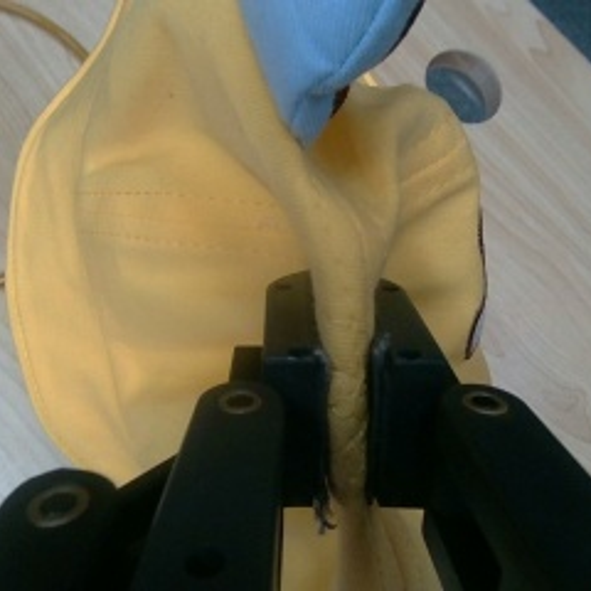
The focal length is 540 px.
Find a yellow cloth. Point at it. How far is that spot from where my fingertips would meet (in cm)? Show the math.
Where the fingertips would meet: at (319, 326), depth ≈ 11.2 cm
Yellow cloth: at (178, 205), depth ≈ 13.2 cm
Forward = object depth − fingertip depth = 13.2 − 11.2 = 2.0 cm
Right of the fingertips ≈ -3.3 cm
Down from the fingertips ≈ -2.9 cm
Straight-line distance = √(forward² + right² + down²) = √(2.0² + (-3.3)² + (-2.9)²) = 4.8 cm
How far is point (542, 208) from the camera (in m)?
0.316
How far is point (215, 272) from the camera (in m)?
0.130
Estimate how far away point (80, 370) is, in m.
0.180
